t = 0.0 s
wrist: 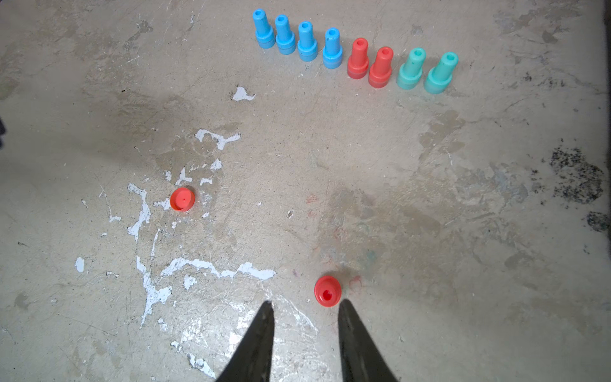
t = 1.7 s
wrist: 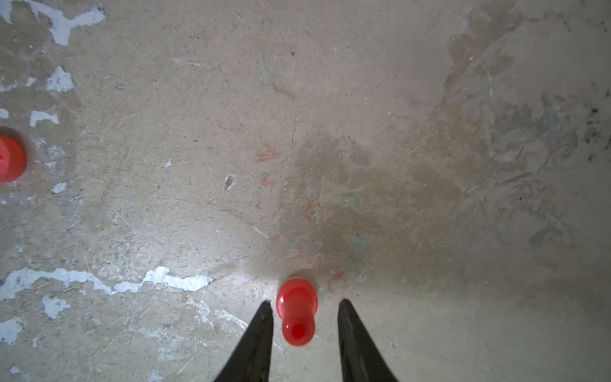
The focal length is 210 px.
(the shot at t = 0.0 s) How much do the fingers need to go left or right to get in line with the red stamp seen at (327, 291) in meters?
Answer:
right by 0.02 m
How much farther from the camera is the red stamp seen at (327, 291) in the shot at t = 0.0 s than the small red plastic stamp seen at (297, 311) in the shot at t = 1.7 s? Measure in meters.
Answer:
0.07 m
